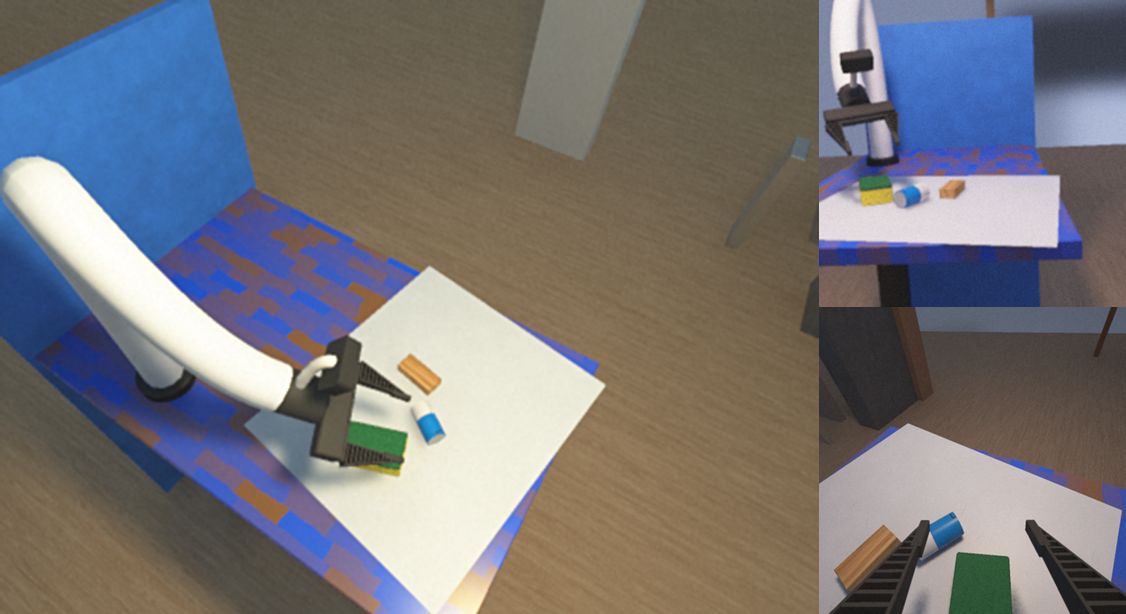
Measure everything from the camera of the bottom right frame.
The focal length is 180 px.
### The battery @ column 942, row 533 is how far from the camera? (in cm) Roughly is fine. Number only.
22

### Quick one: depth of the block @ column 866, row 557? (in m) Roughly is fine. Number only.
0.22

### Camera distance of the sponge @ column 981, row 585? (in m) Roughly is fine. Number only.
0.18

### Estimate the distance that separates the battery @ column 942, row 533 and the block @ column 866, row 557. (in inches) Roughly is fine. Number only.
4

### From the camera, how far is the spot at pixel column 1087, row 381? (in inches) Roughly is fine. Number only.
82

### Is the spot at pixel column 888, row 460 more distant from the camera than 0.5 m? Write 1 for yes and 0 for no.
0

